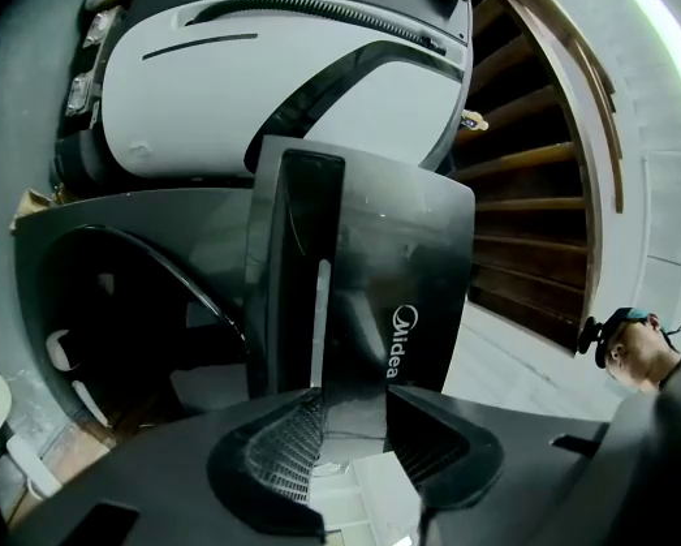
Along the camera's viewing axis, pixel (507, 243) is 1.291 m out.
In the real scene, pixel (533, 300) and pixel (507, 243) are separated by 0.507 m, point to point.
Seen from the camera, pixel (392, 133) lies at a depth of 0.363 m.
